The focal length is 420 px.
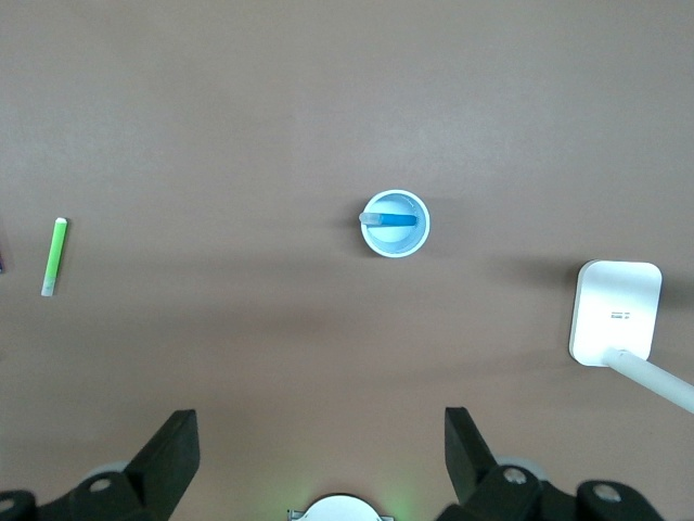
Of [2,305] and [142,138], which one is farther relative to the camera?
[2,305]

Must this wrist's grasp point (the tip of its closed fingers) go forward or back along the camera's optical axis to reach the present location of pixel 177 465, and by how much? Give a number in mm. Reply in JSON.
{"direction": "back", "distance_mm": 33}

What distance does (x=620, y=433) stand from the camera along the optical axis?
69.5 cm

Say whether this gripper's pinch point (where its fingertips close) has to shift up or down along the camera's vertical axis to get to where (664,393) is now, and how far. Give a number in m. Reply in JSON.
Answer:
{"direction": "down", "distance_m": 0.107}

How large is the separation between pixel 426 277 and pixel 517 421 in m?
0.293

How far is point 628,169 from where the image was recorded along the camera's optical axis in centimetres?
62.6

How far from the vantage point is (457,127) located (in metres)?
0.624

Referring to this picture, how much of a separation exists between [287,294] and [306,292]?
0.030 metres

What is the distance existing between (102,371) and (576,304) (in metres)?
0.785

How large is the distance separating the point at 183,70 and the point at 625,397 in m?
0.871

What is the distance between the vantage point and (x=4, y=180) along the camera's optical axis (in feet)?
2.163

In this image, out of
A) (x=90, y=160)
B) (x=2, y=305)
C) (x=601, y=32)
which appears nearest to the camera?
(x=601, y=32)

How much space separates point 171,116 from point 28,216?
0.288 metres

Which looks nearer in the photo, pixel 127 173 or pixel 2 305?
pixel 127 173

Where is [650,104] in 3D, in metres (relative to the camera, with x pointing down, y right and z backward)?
(-0.231, 0.441, -0.609)

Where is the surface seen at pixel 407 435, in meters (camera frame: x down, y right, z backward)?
(0.294, 0.098, -0.709)

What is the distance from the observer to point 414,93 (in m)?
0.619

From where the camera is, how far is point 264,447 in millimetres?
721

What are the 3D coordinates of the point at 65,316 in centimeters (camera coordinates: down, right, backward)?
(9.0, -47.3, -69.3)

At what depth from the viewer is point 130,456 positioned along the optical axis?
731 millimetres

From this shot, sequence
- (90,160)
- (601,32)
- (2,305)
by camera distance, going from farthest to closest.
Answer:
(2,305)
(90,160)
(601,32)

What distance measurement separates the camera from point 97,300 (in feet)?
2.252

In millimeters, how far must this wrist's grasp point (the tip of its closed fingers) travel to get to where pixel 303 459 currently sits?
630

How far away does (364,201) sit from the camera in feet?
2.123

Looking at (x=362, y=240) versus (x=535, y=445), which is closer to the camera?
(x=362, y=240)

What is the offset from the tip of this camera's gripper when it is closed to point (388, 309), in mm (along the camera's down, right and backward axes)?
(17, 74, -510)

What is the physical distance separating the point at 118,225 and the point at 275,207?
255 millimetres
